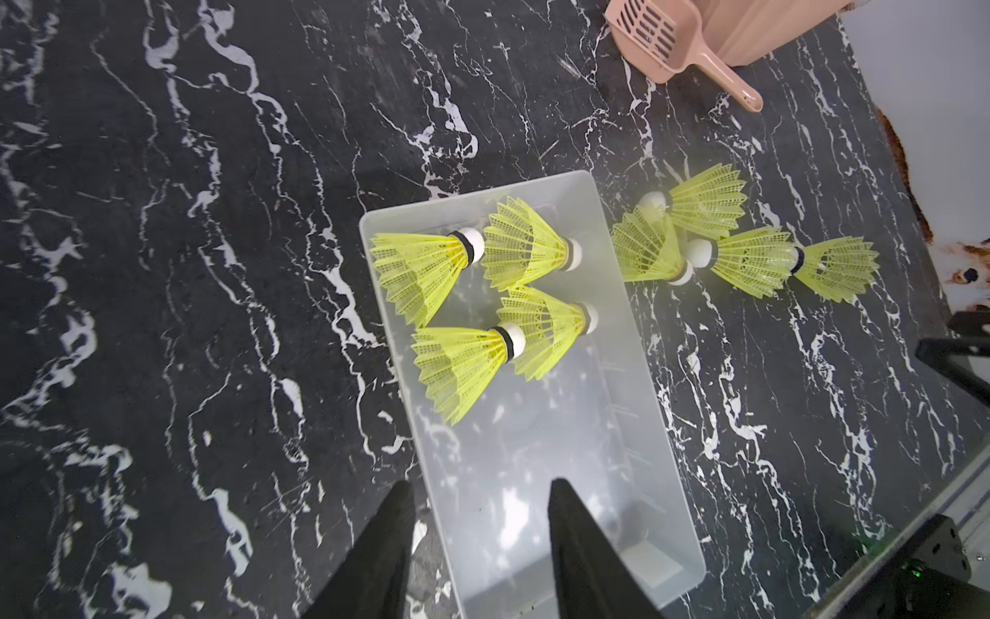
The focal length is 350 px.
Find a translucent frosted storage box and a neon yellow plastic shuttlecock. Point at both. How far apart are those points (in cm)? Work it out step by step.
Translucent frosted storage box: at (575, 424), depth ≈ 29.0 cm
Neon yellow plastic shuttlecock: at (421, 263), depth ≈ 21.5 cm
Difference in the image plane ≈ 16.6 cm
Depth difference = 29.0 - 21.5 = 7.5 cm
Straight-line distance = √(difference in the image plane² + depth difference²) = √(16.6² + 7.5²) = 18.2 cm
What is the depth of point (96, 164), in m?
0.221
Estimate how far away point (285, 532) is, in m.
0.227
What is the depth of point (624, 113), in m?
0.344
